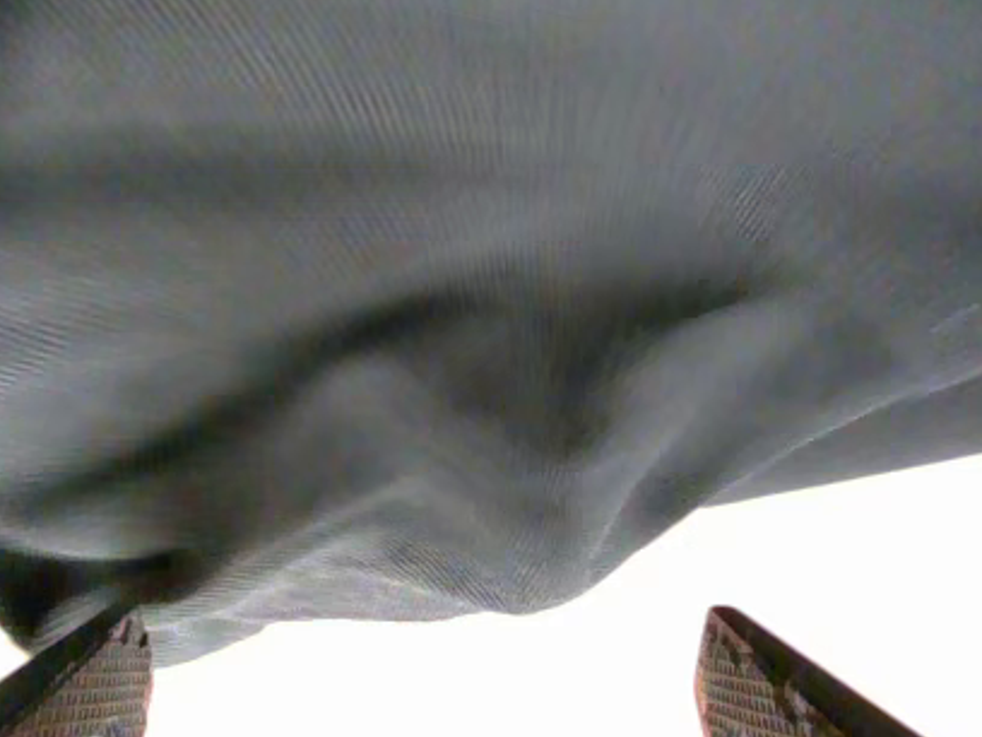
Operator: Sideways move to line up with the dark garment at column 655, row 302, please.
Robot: 3.7 cm right.
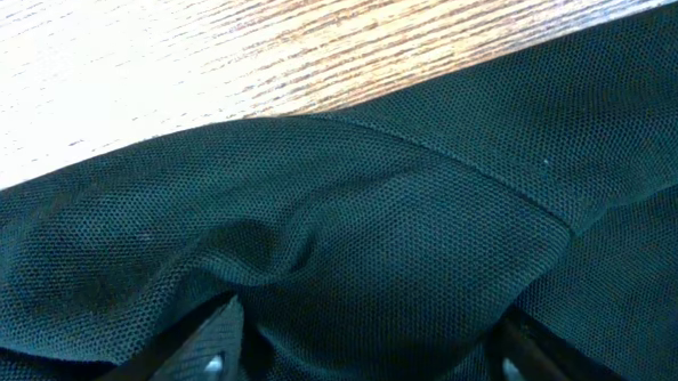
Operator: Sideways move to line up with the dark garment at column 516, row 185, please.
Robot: 3.3 cm right.
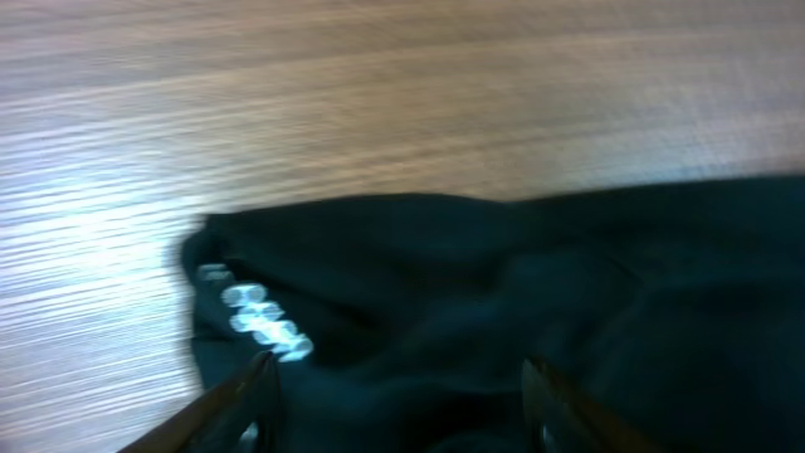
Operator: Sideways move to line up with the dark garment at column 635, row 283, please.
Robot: 10.6 cm right.
